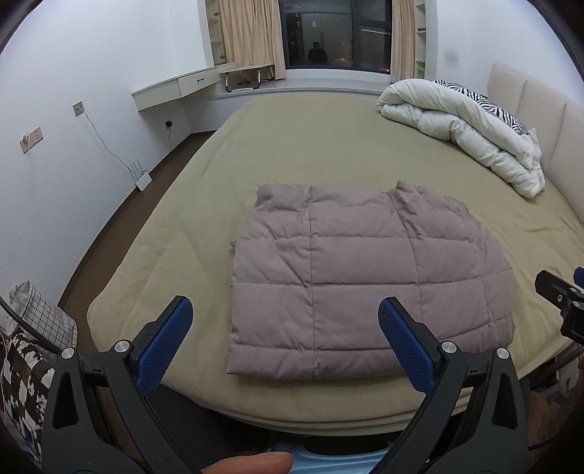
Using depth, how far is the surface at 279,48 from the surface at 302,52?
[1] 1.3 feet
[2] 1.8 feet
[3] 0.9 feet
[1] 1.3 feet

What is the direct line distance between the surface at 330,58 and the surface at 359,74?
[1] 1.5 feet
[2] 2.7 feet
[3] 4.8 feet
[1] 1.5 feet

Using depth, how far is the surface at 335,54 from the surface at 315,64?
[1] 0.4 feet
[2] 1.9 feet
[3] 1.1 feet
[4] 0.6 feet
[3] 1.1 feet

